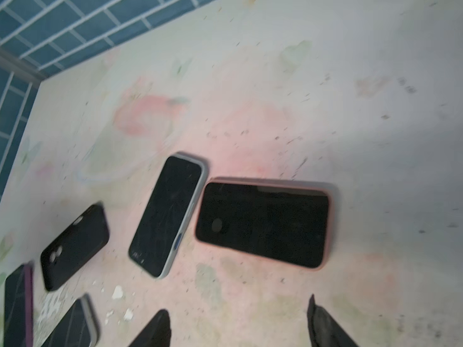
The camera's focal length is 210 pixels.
A tight bounding box around the pale-cased phone at (x=166, y=216) must grow to also include the pink-cased phone at (x=264, y=224). Which side edge has to be pushed outward, the left or right one?

Right

If image x increased to the left instead, would the x of the pink-cased phone at (x=264, y=224) minus the x of the pale-cased phone at (x=166, y=216) be positive or negative?

Negative

